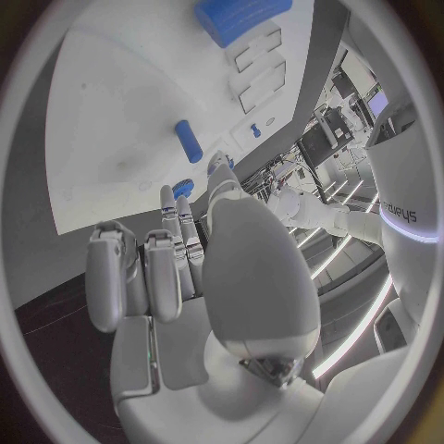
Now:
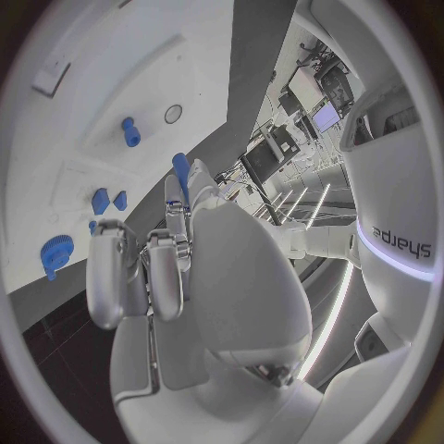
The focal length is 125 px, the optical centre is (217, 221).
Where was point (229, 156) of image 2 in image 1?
[288, 141]
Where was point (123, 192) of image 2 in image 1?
[231, 159]
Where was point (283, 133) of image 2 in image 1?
[337, 119]
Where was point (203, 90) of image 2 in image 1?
[283, 108]
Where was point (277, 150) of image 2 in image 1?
[331, 135]
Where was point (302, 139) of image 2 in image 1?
[358, 125]
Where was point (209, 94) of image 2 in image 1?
[285, 109]
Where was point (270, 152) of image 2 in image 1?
[324, 136]
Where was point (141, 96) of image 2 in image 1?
[260, 114]
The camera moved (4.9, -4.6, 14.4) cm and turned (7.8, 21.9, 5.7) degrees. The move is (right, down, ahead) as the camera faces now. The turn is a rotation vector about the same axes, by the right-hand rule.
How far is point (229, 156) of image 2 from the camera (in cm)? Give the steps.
Match in image 1: (288, 141)
Lens distortion: too large to triangulate
Depth by eye ≈ 44.7 cm
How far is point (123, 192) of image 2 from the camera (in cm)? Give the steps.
Match in image 1: (231, 159)
Lens distortion: too large to triangulate
Depth by eye ≈ 15.2 cm
